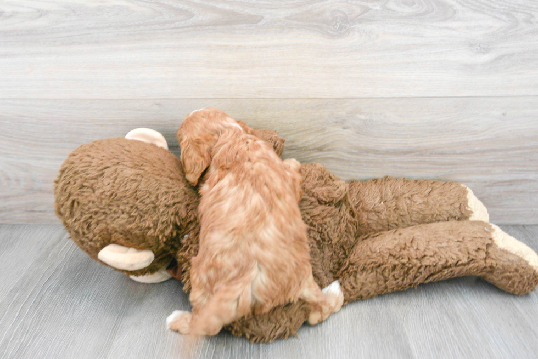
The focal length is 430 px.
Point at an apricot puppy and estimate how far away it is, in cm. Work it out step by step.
Position in the image: (245, 228)
Edges: (219, 110), (262, 311)
Apparent size = sqrt((262 - 219)**2 + (311 - 110)**2) = 206 px
Actual size ~ 27.0 cm
Depth = focal length * actual size / apparent size = 430 * 27.0 / 206 = 56.4 cm
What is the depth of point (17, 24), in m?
0.668
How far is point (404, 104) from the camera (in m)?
0.709
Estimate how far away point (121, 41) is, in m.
0.669
